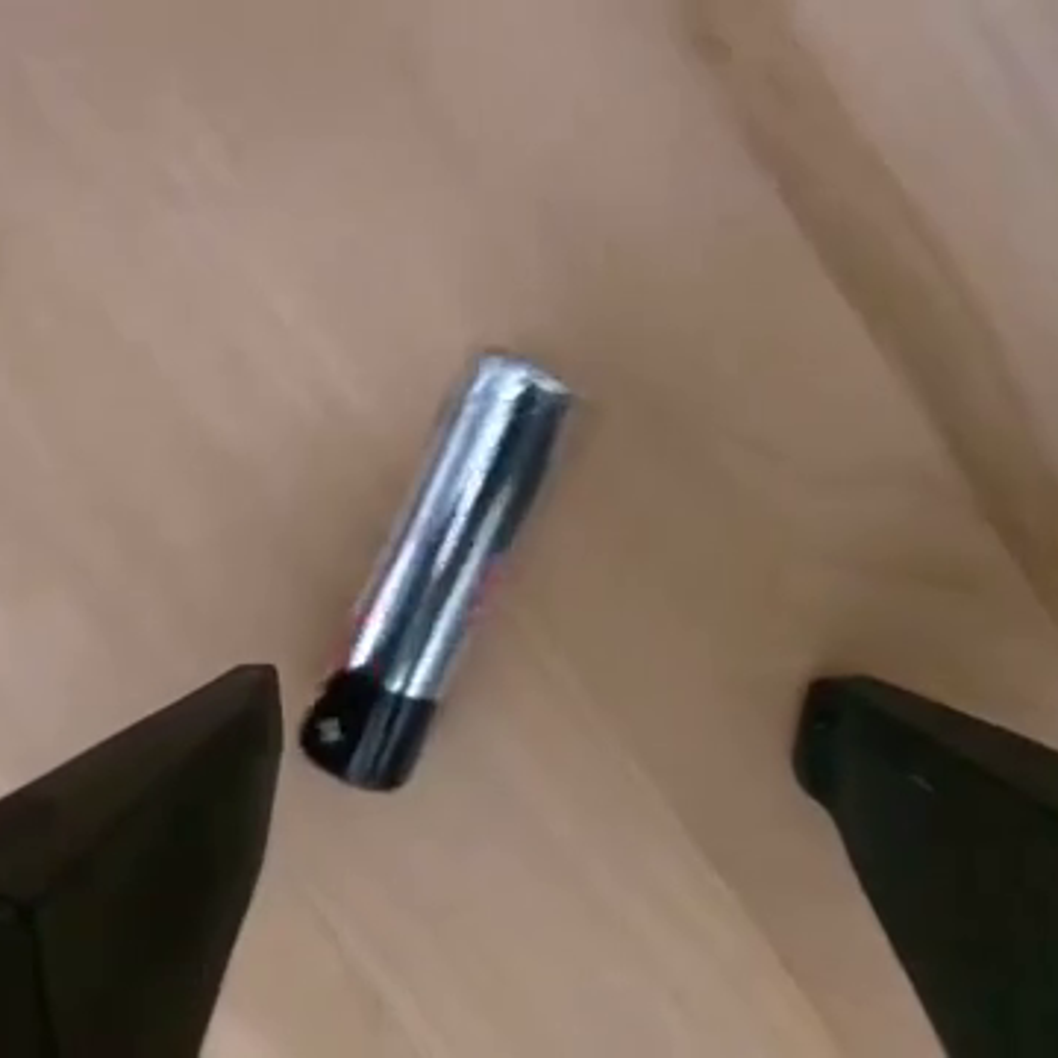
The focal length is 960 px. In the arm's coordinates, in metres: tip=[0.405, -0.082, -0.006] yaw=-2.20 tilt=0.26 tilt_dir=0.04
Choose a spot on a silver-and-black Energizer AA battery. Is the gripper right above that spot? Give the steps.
Silver-and-black Energizer AA battery: pixel (474, 489)
Going straight down, the gripper lands at: (575, 703)
Error right in the image ≈ -0.011 m
Error up in the image ≈ 0.025 m
Image right, in the arm's axes = (cos(yaw), sin(yaw)) = (cos(-2.20), sin(-2.20)) = (-0.589, -0.808)
Image up, in the arm's axes = (-sin(yaw), cos(yaw)) = (0.808, -0.589)
Move = error right × image right + error up × image up = -0.011 × (-0.589, -0.808) + 0.025 × (0.808, -0.589) = (0.027, -0.006) m
New position = tip + move = (0.405, -0.082) + (0.027, -0.006) = (0.432, -0.088) m
Length of the move = √(0.027² + (-0.006)²) = 0.028 m
Lined up (within 0.02 m)? 0.028 ≥ 0.02, so no
